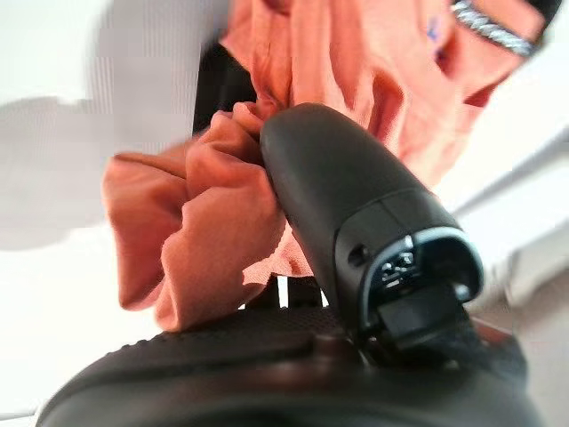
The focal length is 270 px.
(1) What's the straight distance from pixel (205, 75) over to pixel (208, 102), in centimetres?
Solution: 2.5 cm.
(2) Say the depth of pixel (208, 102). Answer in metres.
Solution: 0.267 m.
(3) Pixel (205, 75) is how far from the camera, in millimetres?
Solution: 250 mm.
